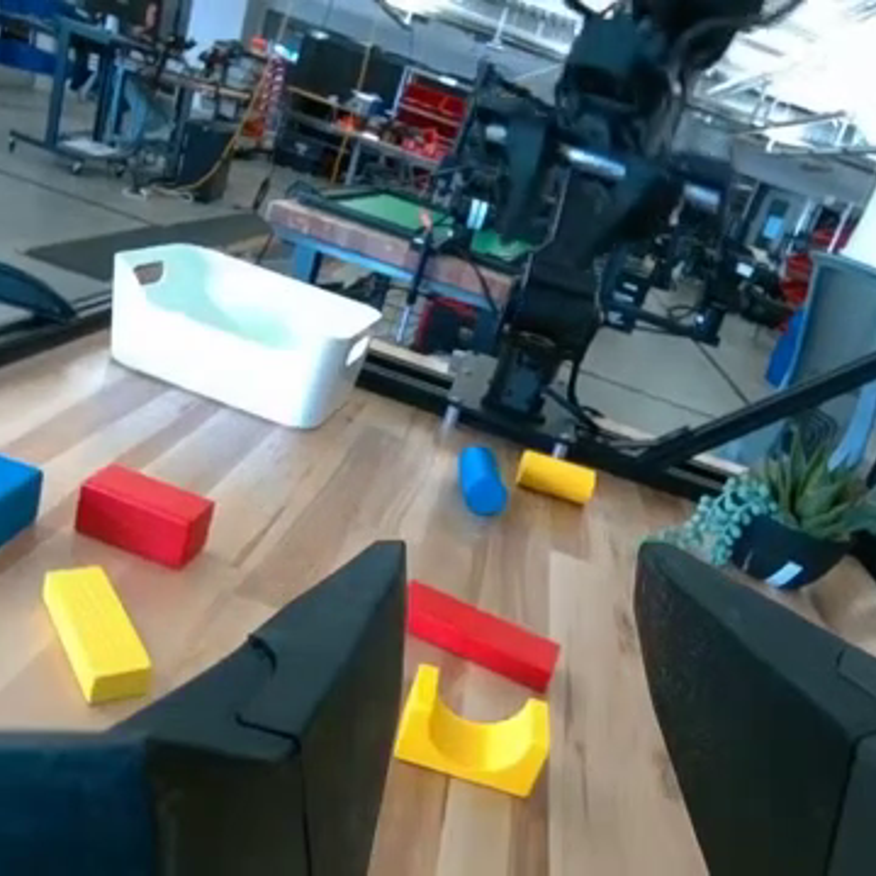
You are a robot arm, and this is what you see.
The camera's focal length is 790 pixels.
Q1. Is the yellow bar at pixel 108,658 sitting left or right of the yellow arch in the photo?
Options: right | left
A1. left

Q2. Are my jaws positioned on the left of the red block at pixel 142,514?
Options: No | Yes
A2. No

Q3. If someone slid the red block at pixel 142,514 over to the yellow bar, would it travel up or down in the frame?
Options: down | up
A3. down

